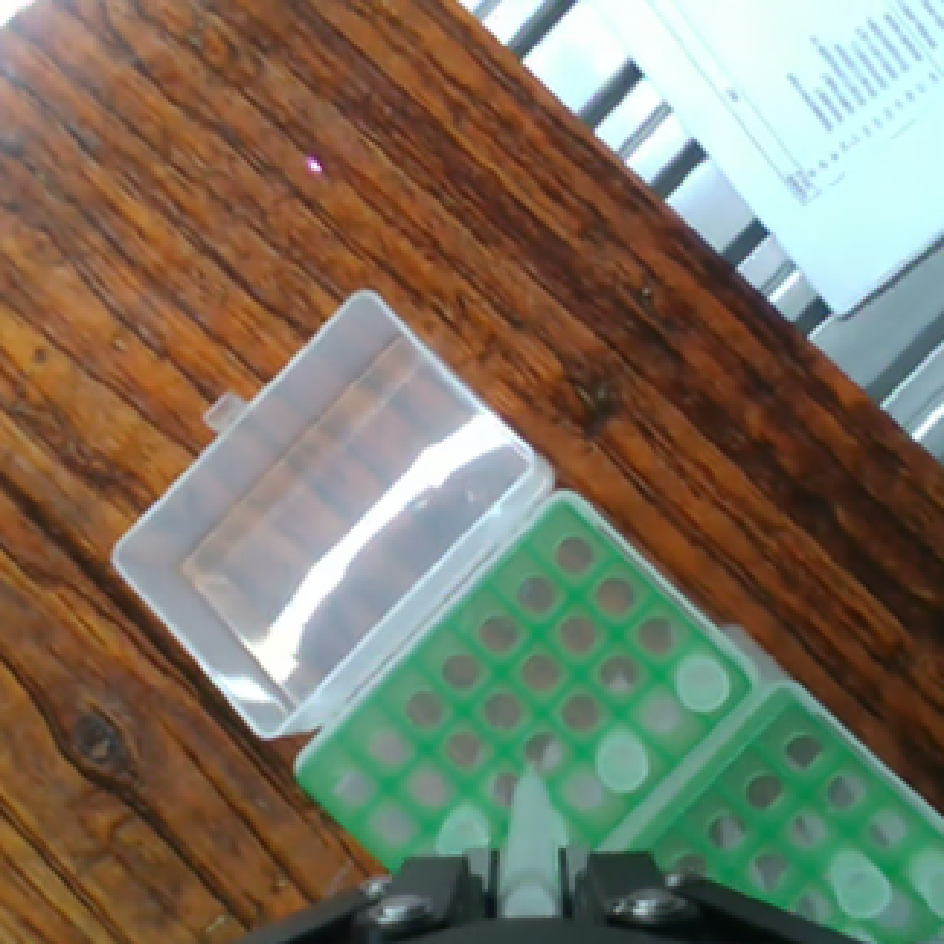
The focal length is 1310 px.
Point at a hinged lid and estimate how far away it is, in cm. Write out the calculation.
Location: (364, 483)
Edges: (193, 653), (464, 386)
Span in the image = sqrt((464 - 193)**2 + (653 - 386)**2) = 380 px
Physical span ~ 13.2 cm
Depth = focal length * physical span / span in the image = 1310 * 13.2 / 380 = 45.5 cm
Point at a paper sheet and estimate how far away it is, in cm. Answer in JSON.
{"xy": [875, 106], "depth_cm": 51.4}
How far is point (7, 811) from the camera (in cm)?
54.3
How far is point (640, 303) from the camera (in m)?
0.522
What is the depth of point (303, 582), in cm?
48.4
